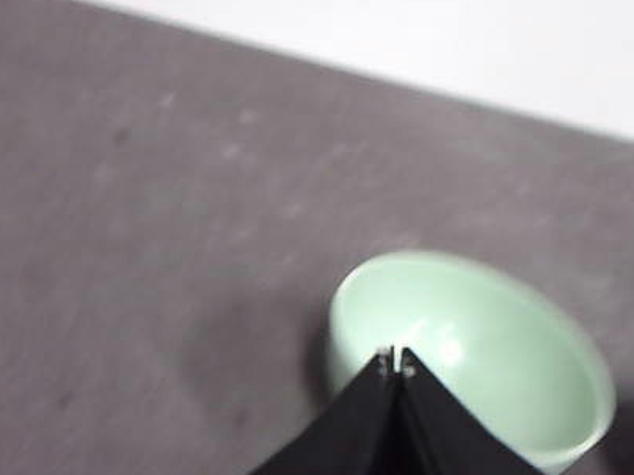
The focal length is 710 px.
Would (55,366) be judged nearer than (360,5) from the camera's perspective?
Yes

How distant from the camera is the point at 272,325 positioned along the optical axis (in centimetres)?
39.4

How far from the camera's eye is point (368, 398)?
0.354ft

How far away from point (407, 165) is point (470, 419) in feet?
1.786

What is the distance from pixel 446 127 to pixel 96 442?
546mm

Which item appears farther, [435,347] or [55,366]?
[435,347]

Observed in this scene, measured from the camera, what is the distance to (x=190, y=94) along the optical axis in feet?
2.047

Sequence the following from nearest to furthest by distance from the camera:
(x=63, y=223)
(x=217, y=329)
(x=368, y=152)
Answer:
(x=217, y=329) → (x=63, y=223) → (x=368, y=152)

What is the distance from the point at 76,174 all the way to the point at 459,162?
359 millimetres

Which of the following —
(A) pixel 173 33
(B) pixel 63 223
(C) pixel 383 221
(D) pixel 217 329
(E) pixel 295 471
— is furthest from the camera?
(A) pixel 173 33

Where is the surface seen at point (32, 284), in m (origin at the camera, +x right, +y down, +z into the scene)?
(-0.138, 0.023, 0.368)

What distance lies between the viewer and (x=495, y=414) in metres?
0.369

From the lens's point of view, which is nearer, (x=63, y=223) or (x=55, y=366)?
(x=55, y=366)

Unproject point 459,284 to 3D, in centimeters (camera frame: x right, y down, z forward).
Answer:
(7.9, 2.6, 39.1)

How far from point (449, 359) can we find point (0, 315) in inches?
8.81

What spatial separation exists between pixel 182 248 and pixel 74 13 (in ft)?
1.257

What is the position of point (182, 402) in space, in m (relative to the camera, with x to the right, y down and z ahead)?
(-0.059, 0.074, 0.329)

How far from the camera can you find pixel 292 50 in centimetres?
77.0

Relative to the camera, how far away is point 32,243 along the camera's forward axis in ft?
1.295

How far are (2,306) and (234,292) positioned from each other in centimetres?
11.4

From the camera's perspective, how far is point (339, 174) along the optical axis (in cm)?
57.8

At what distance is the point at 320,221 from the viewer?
50.4cm

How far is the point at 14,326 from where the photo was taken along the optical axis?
342 millimetres
